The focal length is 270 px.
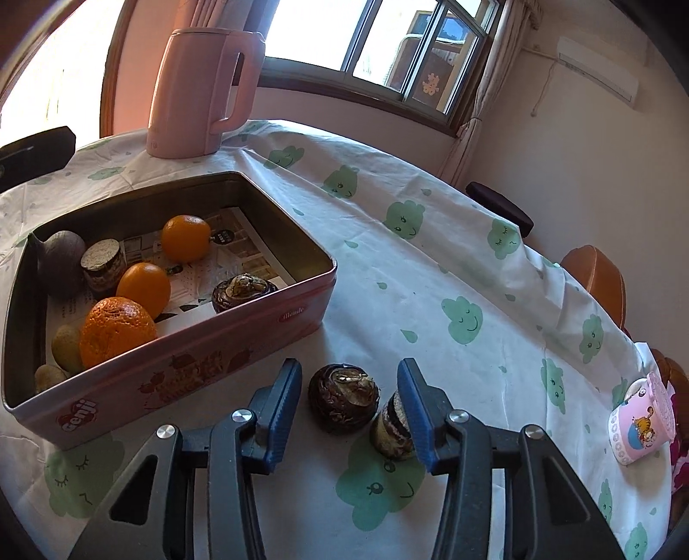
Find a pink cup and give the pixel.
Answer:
(642, 416)

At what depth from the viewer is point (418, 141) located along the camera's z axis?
5.274ft

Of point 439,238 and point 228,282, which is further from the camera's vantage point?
point 439,238

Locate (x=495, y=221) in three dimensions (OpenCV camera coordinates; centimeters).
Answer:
(18.0, -9.2, 27.8)

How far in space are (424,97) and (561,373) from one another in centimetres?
203.8

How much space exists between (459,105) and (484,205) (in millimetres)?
897

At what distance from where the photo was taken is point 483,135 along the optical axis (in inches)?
70.20

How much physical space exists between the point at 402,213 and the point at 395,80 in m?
1.625

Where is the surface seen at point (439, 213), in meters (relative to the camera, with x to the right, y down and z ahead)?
(0.106, -0.097, 0.282)

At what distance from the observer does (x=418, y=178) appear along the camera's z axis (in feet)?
0.984

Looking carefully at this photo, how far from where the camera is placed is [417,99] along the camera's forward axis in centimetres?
146.6

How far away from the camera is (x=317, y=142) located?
0.322 metres

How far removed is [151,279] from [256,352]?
0.073m

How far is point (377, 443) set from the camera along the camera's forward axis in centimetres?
11.8

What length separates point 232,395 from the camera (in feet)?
0.394

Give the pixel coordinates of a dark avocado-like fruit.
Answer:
(60, 259)

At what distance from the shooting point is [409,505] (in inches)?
3.98

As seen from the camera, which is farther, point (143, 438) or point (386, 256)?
point (386, 256)

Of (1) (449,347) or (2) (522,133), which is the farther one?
(2) (522,133)
